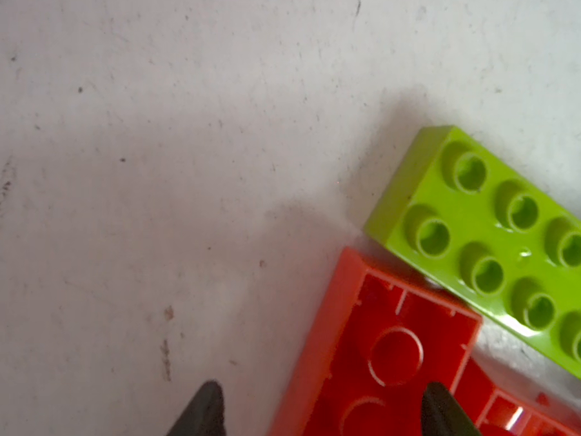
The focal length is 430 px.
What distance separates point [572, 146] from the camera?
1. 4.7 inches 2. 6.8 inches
1.
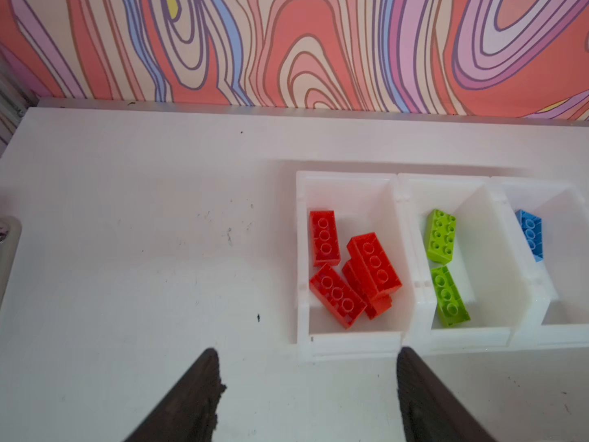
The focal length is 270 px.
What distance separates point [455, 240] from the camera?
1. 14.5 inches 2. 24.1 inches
1.
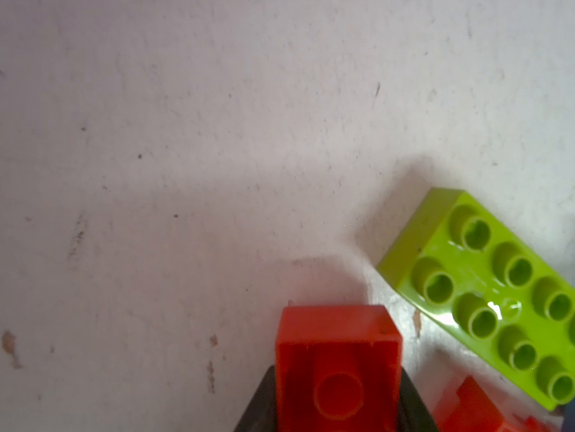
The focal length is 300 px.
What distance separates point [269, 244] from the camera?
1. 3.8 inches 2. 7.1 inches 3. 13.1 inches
1.
